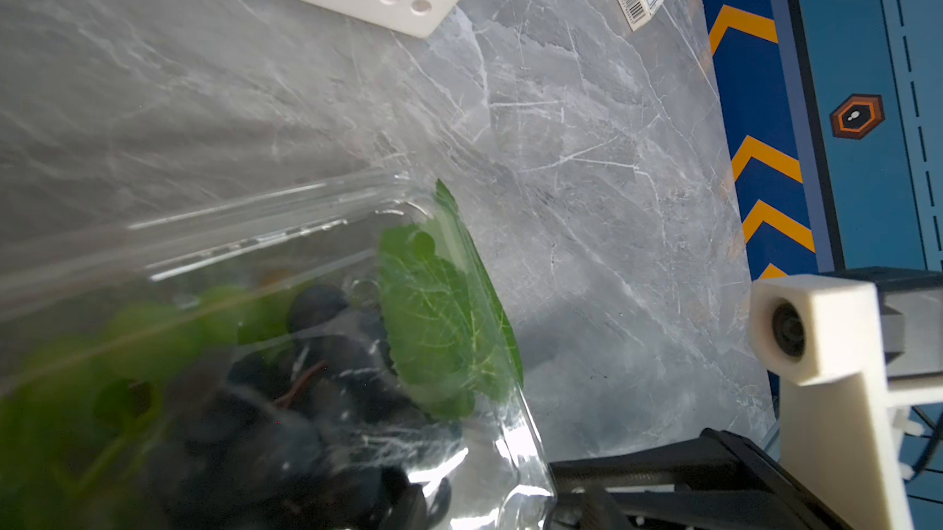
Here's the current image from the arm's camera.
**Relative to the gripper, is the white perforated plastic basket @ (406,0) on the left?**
yes

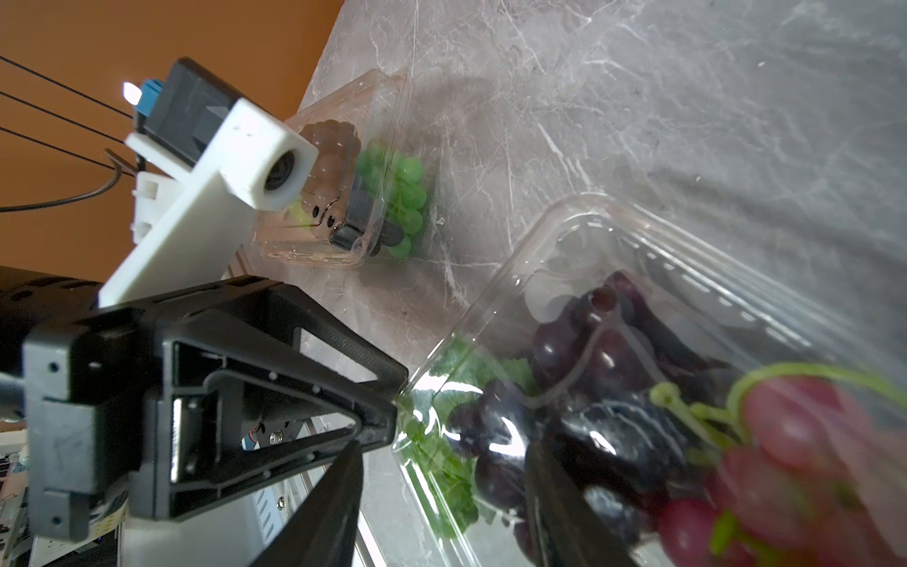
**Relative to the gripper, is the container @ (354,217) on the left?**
yes

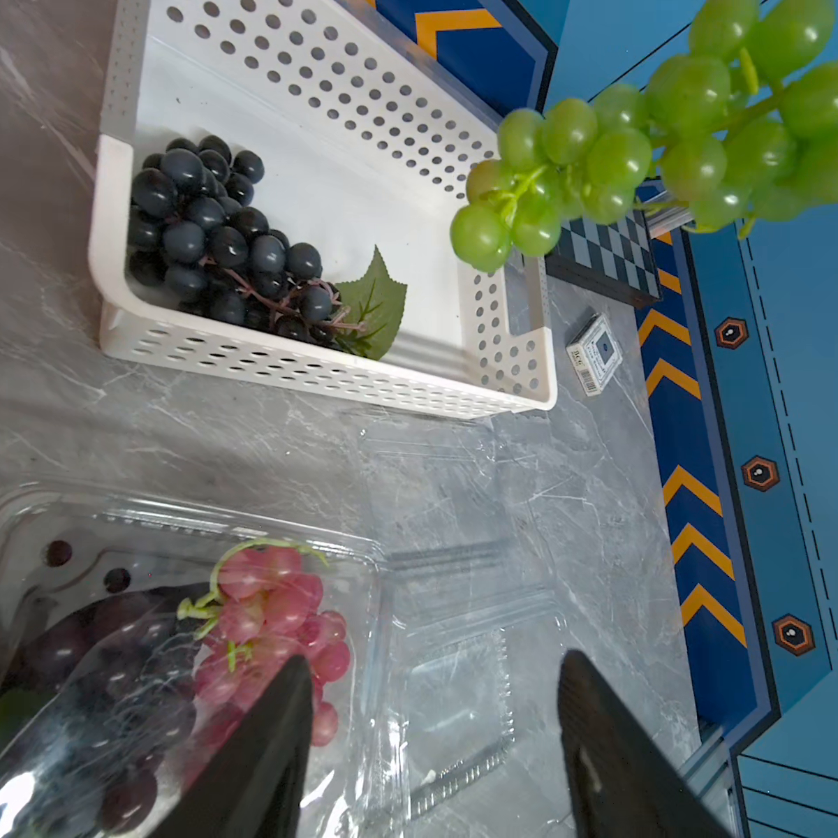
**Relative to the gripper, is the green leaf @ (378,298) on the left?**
yes

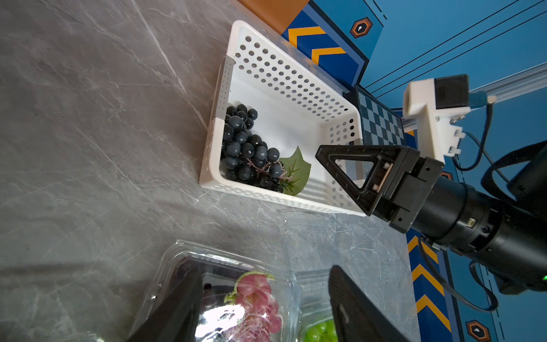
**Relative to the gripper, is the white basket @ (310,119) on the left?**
no

